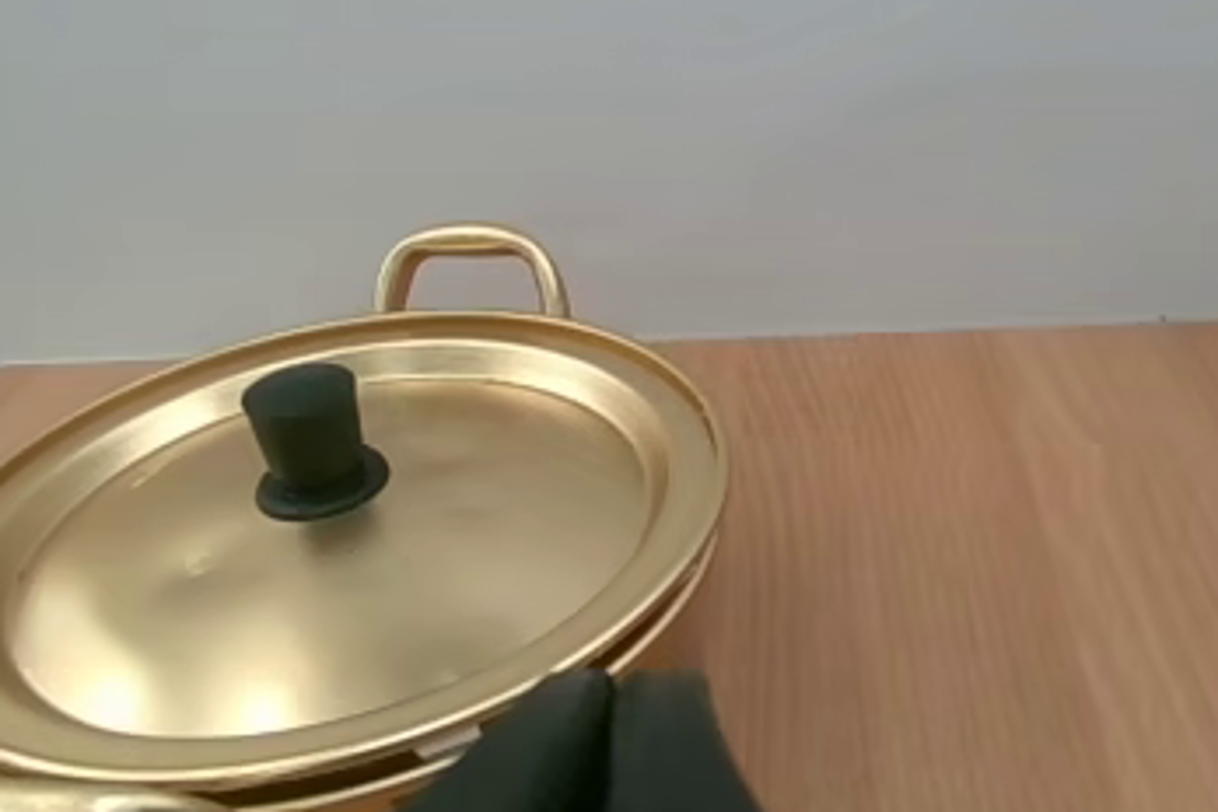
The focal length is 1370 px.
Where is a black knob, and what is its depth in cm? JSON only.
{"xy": [320, 446], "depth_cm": 27.2}
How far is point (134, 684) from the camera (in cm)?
24.5
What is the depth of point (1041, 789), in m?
0.305
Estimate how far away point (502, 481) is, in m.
0.292
